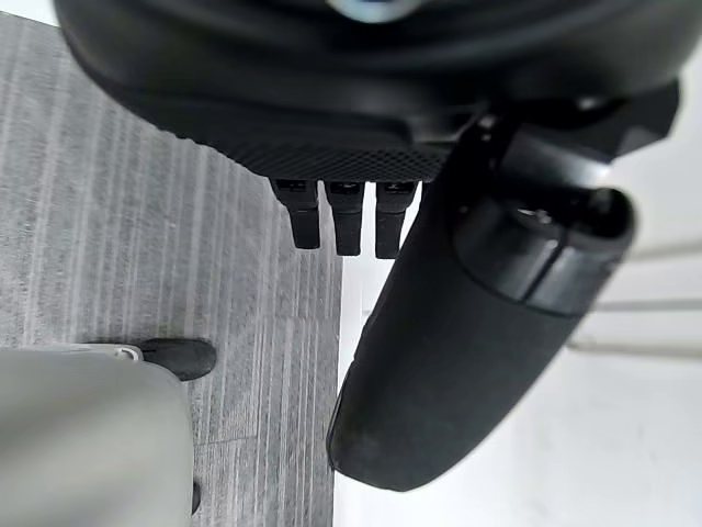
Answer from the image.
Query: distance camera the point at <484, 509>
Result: 0.331 meters
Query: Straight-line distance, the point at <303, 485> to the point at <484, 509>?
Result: 0.411 meters
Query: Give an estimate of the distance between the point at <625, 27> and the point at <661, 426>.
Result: 0.269 meters
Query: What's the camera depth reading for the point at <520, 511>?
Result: 0.296 meters
